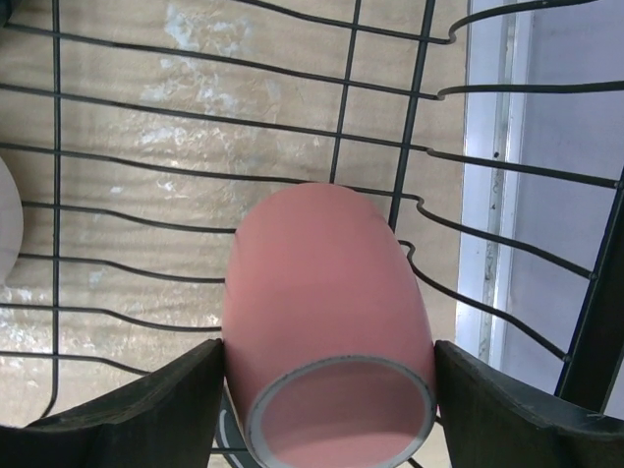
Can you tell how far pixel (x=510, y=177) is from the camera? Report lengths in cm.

28.8 cm

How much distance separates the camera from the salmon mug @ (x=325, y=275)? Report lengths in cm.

13.8 cm

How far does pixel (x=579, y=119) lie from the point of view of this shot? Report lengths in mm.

248 mm

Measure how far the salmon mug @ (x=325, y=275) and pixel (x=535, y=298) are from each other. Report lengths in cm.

22.2 cm

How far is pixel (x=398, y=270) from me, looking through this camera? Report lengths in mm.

148 mm

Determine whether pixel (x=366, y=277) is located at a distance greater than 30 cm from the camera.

no

